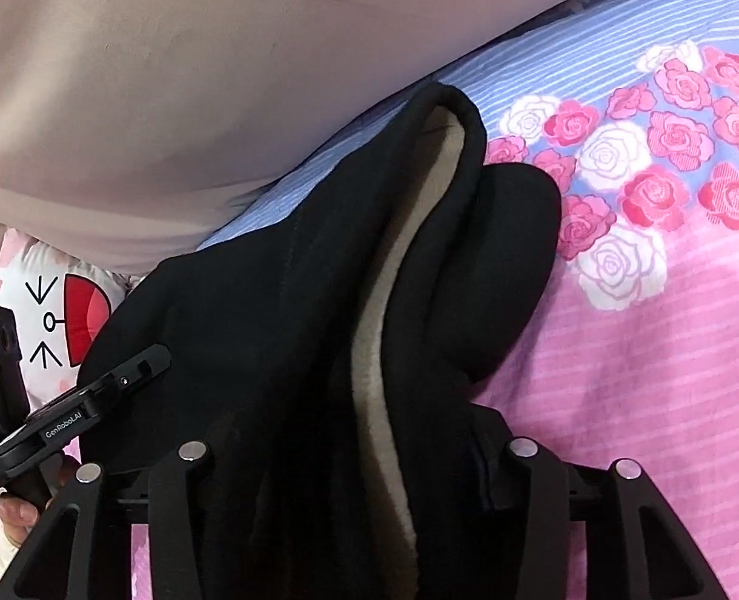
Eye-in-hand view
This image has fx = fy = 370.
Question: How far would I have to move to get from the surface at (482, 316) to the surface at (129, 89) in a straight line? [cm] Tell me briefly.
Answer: Straight-line distance, the surface at (482, 316) to the surface at (129, 89): 24.7cm.

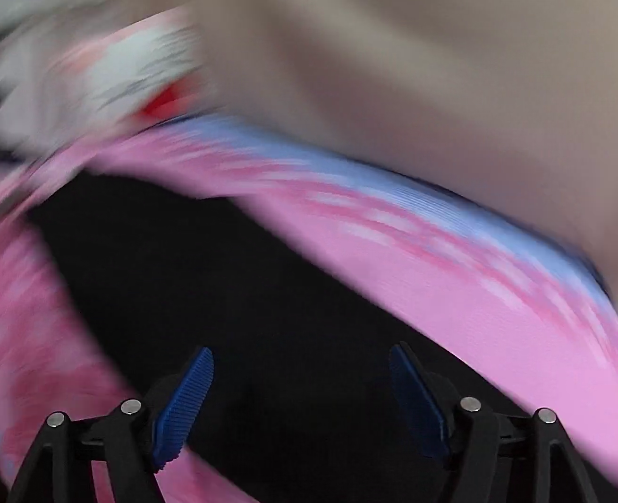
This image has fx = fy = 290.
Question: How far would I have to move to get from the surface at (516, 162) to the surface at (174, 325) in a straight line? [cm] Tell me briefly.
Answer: Straight-line distance, the surface at (516, 162) to the surface at (174, 325): 43.8cm.

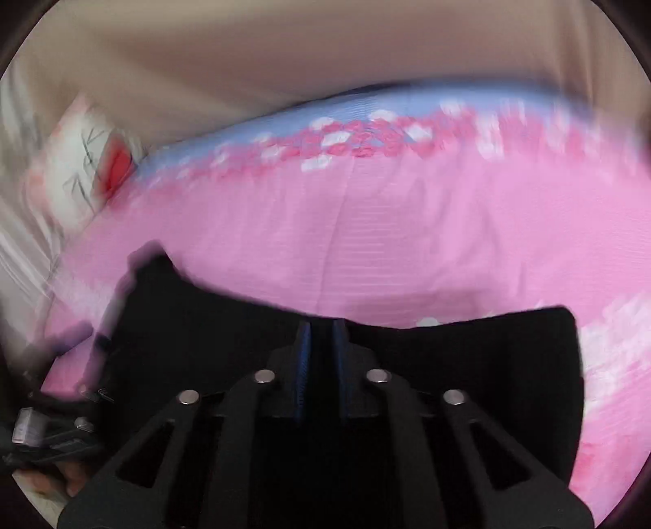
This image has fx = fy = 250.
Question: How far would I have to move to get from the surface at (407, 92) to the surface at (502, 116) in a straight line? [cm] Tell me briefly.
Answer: Straight-line distance, the surface at (407, 92) to the surface at (502, 116): 15.6cm.

